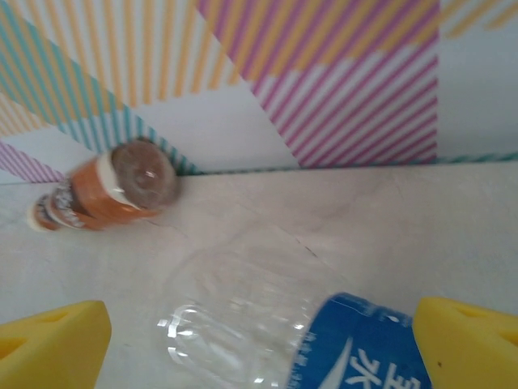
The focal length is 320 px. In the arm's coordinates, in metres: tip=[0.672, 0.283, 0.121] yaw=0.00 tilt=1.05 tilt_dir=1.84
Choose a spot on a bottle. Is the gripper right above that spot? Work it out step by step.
Bottle: at (126, 185)
Where the gripper would land: (333, 345)
Error right in the image ≈ -0.115 m
Error up in the image ≈ 0.097 m
Image right, in the arm's axes = (cos(yaw), sin(yaw)) = (cos(0.00), sin(0.00)) = (1.000, 0.000)
Image up, in the arm's axes = (-sin(yaw), cos(yaw)) = (0.000, 1.000)
Move = error right × image right + error up × image up = -0.115 × (1.000, 0.000) + 0.097 × (0.000, 1.000) = (-0.115, 0.097) m
Goal = tip + move = (0.672, 0.283) + (-0.115, 0.097) = (0.557, 0.380) m
Length of the move = √((-0.115)² + 0.097²) = 0.150 m
Lined up (within 0.02 m)? 0.150 ≥ 0.02, so no
